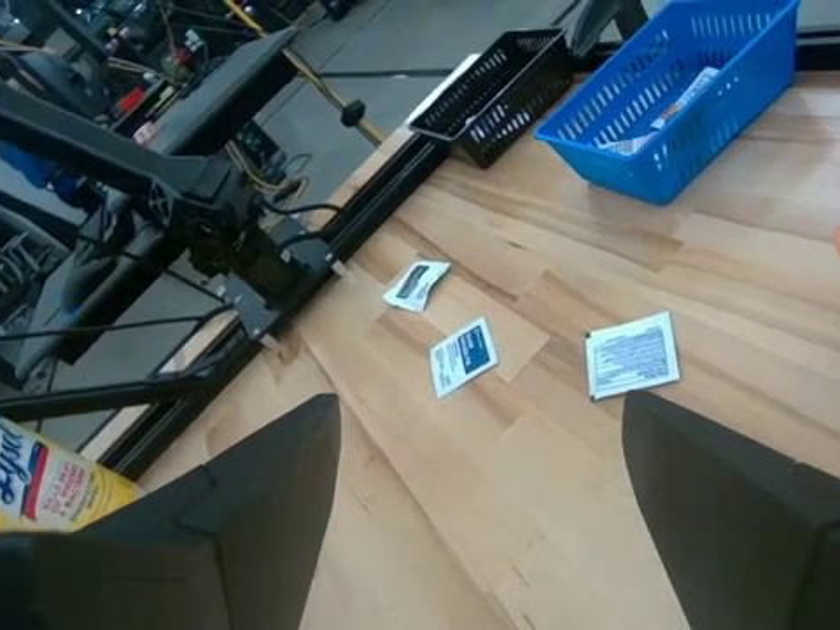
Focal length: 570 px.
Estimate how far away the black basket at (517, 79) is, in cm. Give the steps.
Actual span ≈ 14.2 cm
Edge pixels: (452, 142), (562, 37)
Span in pixels = sqrt((562 - 452)^2 + (142 - 37)^2) = 152 px
Distance from the camera = focal length * actual span / span in pixels = 570 * 14.2 / 152 = 53.2 cm
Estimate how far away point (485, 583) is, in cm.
28.9
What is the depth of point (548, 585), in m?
0.269
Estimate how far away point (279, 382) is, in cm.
54.3
